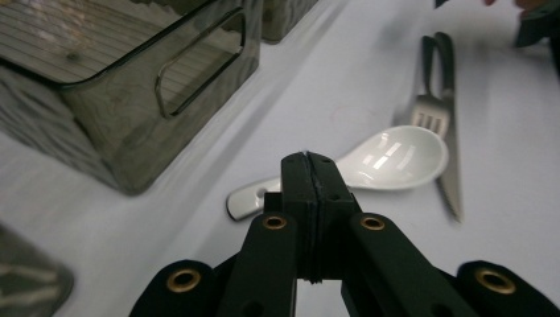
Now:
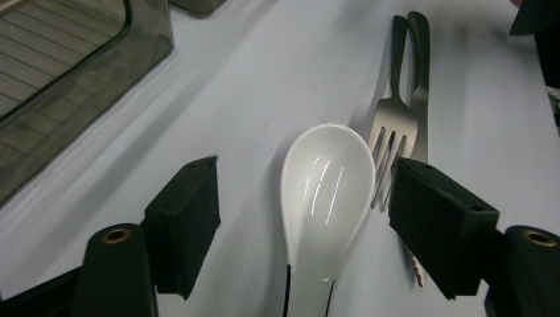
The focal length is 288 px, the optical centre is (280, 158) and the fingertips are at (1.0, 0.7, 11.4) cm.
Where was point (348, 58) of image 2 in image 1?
[388, 69]
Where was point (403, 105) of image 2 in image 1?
[436, 99]
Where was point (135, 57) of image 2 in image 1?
[240, 71]
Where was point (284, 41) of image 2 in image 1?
[338, 58]
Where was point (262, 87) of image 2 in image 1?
[325, 91]
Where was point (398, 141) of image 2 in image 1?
[434, 123]
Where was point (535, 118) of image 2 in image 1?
[550, 110]
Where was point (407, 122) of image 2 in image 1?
[440, 110]
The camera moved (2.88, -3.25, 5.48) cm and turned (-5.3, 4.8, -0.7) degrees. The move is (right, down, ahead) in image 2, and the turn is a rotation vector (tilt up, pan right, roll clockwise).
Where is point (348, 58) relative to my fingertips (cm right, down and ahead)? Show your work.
In image 1: (388, 69)
Lens distortion: small
Without the rotation = (388, 69) rotated by (5.3, -4.8, 0.7) degrees = (366, 43)
Disparity in x = 366 − 348 = 18 px
Pixels from centre = 366 − 280 = 86 px
Depth = (focal length × move right − pixels from centre × move ahead) / disparity = (288 × 2.88 − 86 × 5.48) / 18 = (829.44 − 471.28) / 18 = 358.16 / 18 = 19.9 cm
Right of the camera = (x − centre x) × depth / focal length = (348 − 280) × 19.9 / 288 = 4.7 cm
Down from the camera = (y − centre y) × depth / focal length = (58 − 158) × 19.9 / 288 = -6.9 cm
From the fingertips = (right, down, depth) − fingertips = (4.7, -6.9, 19.9) − (1.0, 0.7, 11.4) = (3.7, -7.6, 8.5) cm
Between the fingers? no
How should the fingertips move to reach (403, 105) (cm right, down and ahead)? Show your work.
In image 1: (436, 99)
Lens distortion: small
Without the rotation = (436, 99) rotated by (5.3, -4.8, 0.7) degrees = (410, 75)
Disparity in y = 75 − 105 = -30 px
Pixels from centre = 75 − 158 = -83 px
Depth = (focal length × move down − pixels from centre × move ahead) / disparity = (288 × (-3.25) − (-83) × 5.48) / (-30) = (-936 − (-454.84)) / (-30) = -481.16 / (-30) = 16.0 cm
Right of the camera = (x − centre x) × depth / focal length = (403 − 280) × 16.0 / 288 = 6.8 cm
Down from the camera = (y − centre y) × depth / focal length = (105 − 158) × 16.0 / 288 = -2.9 cm
From the fingertips = (right, down, depth) − fingertips = (6.8, -2.9, 16.0) − (1.0, 0.7, 11.4) = (5.8, -3.6, 4.6) cm
Between the fingers? no
